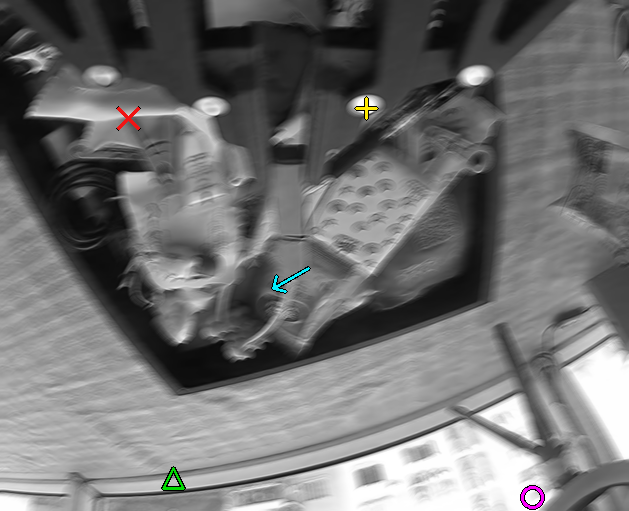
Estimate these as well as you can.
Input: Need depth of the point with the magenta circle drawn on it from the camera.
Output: ~14.1 inches
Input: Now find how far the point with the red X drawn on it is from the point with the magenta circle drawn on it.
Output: ~24.5 inches
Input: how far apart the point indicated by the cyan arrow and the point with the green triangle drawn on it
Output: ~18.1 inches
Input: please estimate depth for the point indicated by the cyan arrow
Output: ~10.5 inches
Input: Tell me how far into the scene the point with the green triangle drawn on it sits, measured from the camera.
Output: ~19.1 inches
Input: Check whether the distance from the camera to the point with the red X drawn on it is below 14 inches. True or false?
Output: true
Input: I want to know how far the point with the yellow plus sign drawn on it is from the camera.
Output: ~3.2 inches
